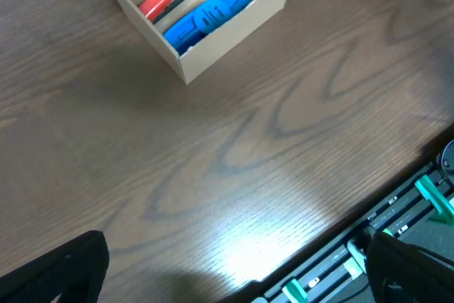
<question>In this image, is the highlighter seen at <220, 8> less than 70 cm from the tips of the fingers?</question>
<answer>yep</answer>
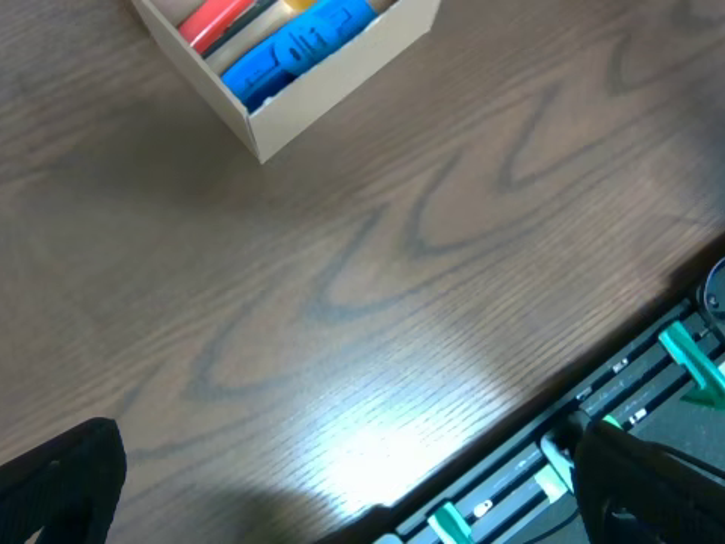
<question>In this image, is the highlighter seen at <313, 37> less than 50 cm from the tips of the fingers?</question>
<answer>yep</answer>
